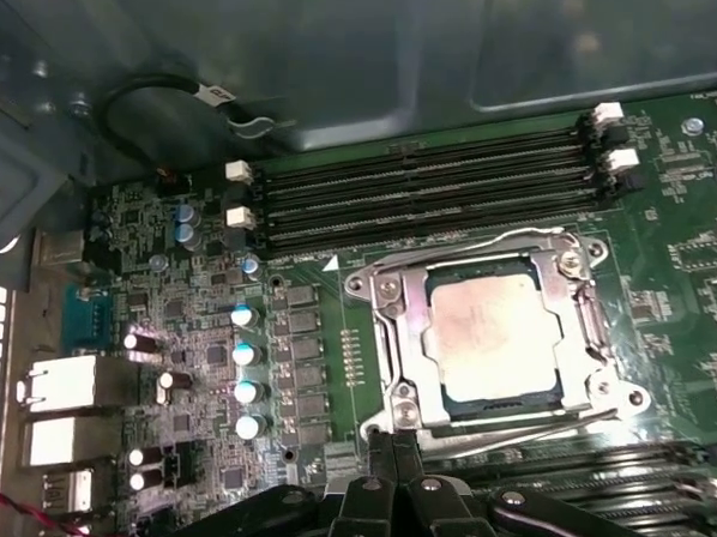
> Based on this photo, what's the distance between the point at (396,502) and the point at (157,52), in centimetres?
about 15.0 cm
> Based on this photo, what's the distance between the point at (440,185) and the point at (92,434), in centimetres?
about 16.1 cm
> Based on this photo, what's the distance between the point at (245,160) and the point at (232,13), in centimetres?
about 7.8 cm
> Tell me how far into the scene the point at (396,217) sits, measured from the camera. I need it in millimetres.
about 197 mm
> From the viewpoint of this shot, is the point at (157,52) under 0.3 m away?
yes
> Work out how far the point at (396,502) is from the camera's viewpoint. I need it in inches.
about 4.4 in
